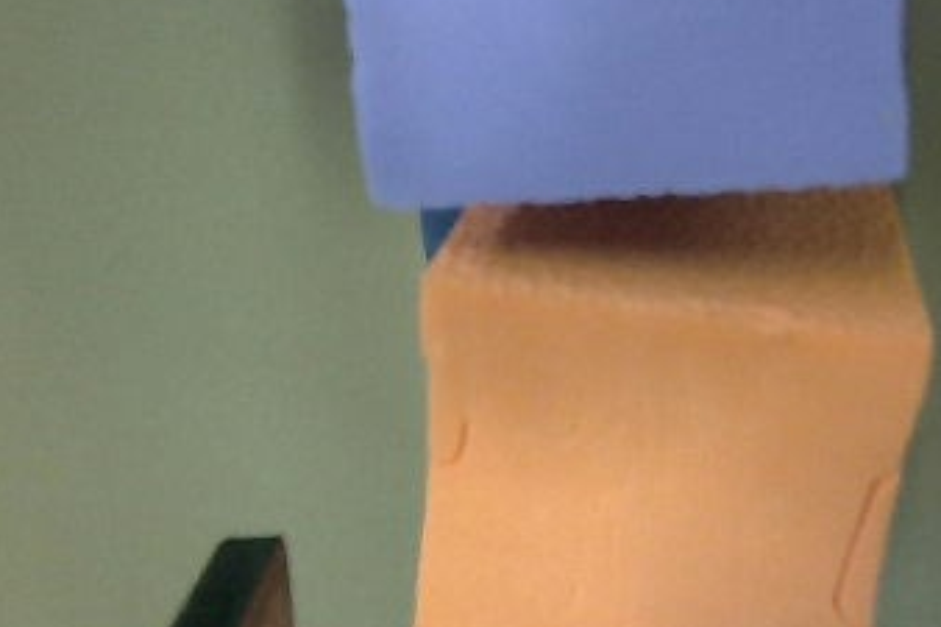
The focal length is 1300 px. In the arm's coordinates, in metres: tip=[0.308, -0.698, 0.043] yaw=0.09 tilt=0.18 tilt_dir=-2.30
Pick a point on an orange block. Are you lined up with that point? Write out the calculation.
Orange block: pixel (666, 472)
Going straight down, the gripper lands at: (682, 553)
Error right in the picture ≈ -0.001 m
Error up in the picture ≈ 0.011 m
Picture right, in the arm's axes = (cos(yaw), sin(yaw)) = (cos(0.09), sin(0.09)) = (0.996, 0.090)
Picture up, in the arm's axes = (-sin(yaw), cos(yaw)) = (-0.090, 0.996)
Move = error right · picture right + error up · picture up = -0.001 · (0.996, 0.090) + 0.011 · (-0.090, 0.996) = (-0.002, 0.011) m
Target = tip + move = (0.308, -0.698) + (-0.002, 0.011) = (0.306, -0.687) m
Length of the move = √((-0.002)² + 0.011²) = 0.011 m
Lined up (within 0.02 m)? 0.011 < 0.02, so yes
